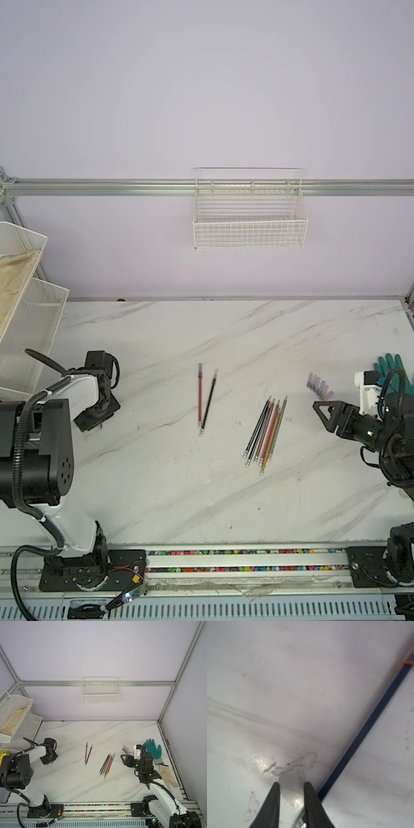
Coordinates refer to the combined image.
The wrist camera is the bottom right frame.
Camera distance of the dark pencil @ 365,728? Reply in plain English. Along the camera's viewing axis, the dark pencil @ 365,728 is 8.6 cm out.
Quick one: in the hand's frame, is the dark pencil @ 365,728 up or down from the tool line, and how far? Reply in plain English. The up/down move of the end effector in its own frame that lines it up with the dark pencil @ 365,728 is 4.6 cm up.
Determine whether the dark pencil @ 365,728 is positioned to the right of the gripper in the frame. yes
